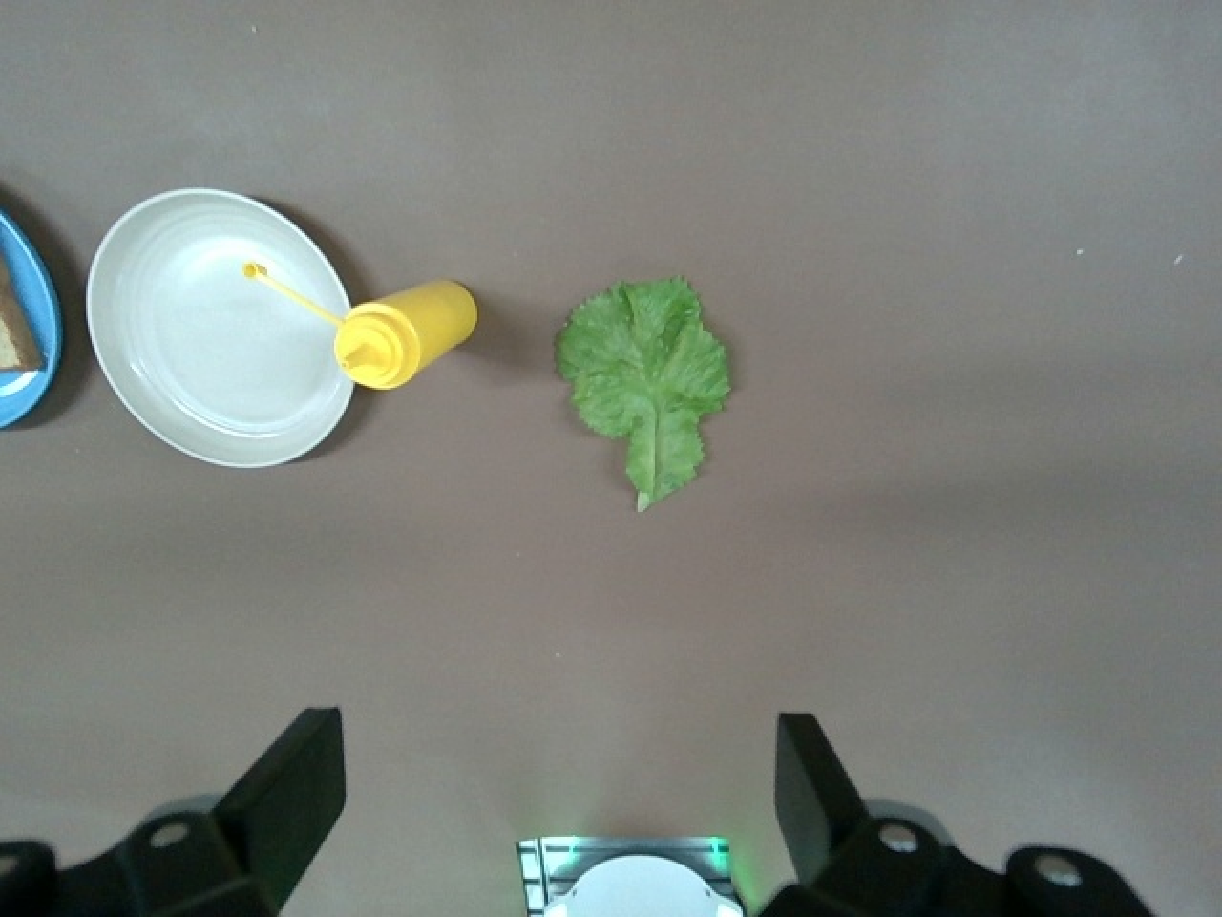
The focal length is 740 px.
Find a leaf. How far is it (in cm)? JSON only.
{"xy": [638, 354], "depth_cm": 52.2}
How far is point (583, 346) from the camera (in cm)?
52.7
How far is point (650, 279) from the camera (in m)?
0.519
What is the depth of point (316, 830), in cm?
13.7
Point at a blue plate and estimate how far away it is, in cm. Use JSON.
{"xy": [27, 386], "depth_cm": 55.5}
